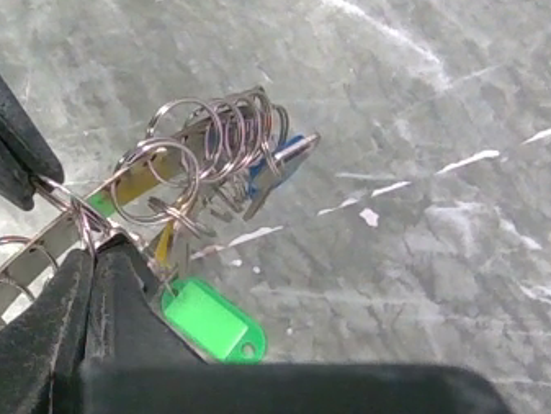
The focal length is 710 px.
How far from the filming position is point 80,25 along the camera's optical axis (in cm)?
33.5

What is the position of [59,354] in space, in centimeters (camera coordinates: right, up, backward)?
(-2.7, -1.9, -8.7)

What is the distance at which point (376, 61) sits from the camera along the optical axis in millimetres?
339

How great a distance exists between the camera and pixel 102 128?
0.324 meters

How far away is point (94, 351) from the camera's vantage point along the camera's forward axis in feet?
0.303

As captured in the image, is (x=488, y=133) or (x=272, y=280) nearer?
(x=272, y=280)

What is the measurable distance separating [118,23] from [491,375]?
22.6 cm

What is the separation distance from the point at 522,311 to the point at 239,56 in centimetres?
16.3

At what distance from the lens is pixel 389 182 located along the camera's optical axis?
1.072 feet

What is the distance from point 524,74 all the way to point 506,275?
0.091 meters

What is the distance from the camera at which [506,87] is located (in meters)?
0.340

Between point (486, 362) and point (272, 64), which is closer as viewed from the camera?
point (486, 362)

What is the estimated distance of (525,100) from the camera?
0.339 meters

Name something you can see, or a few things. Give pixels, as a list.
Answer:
- green-tagged key [206, 319]

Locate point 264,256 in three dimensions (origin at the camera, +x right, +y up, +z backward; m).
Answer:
(-0.006, -0.021, -0.316)

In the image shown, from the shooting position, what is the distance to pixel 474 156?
33.2 centimetres

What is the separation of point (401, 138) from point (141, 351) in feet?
0.844
